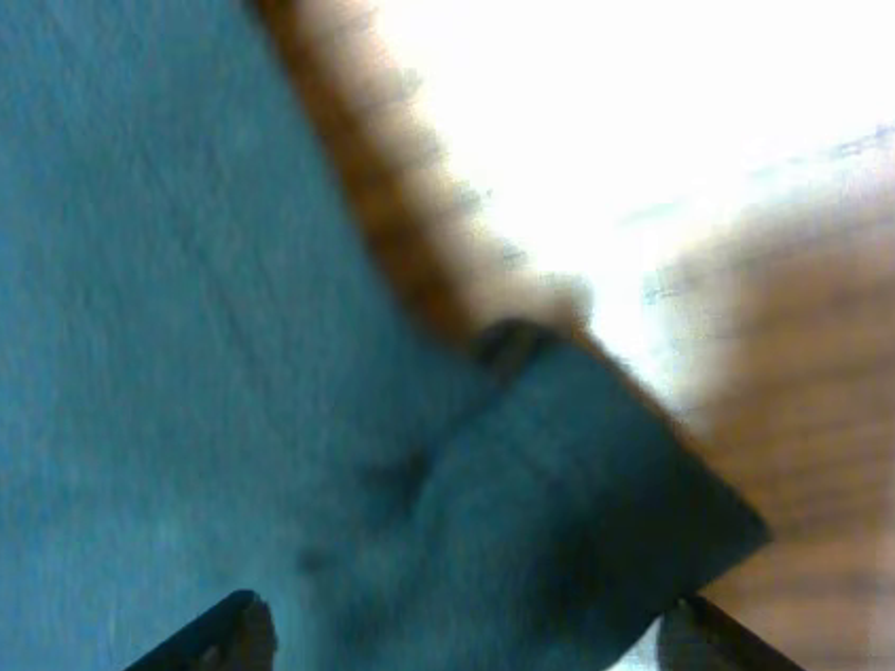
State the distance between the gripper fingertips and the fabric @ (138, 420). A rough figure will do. 6 cm
